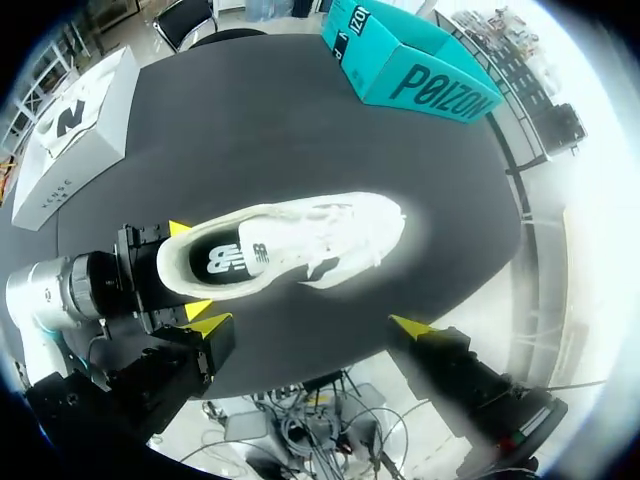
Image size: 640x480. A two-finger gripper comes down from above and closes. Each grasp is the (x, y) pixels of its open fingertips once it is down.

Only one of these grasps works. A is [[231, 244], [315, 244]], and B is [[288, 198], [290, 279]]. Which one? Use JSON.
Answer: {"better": "B", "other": "too_narrow"}

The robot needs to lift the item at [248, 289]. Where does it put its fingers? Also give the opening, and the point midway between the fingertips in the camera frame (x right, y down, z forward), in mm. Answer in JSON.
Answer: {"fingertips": [[279, 200], [289, 279]], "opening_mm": 85, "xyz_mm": [-30, -4, 220]}

